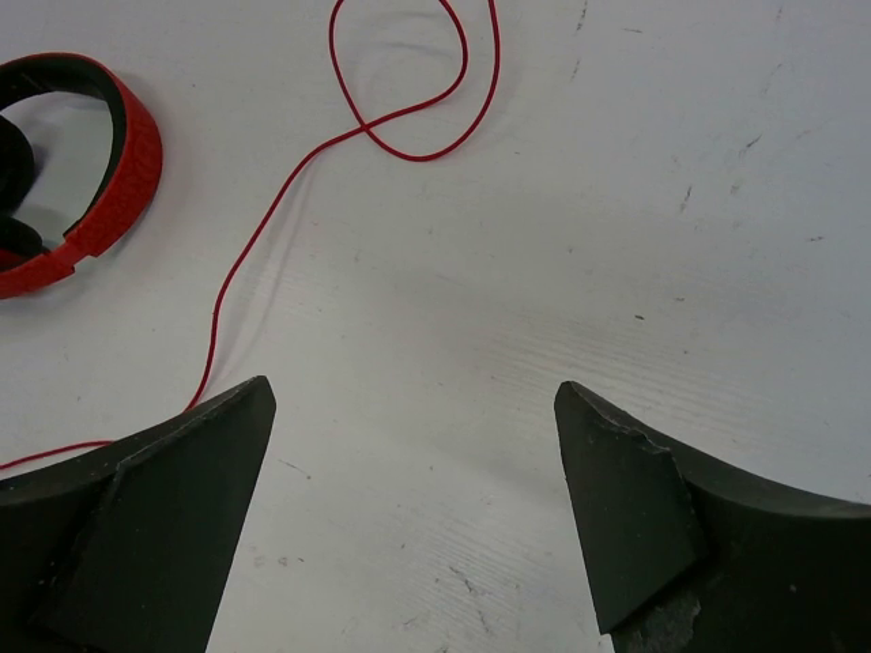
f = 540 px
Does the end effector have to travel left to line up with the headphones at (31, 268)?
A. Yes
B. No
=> A.
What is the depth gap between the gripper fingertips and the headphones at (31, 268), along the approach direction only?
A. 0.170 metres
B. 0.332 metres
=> A.
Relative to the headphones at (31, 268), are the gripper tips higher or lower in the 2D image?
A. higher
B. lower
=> B.
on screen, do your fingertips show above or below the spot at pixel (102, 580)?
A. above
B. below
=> A.
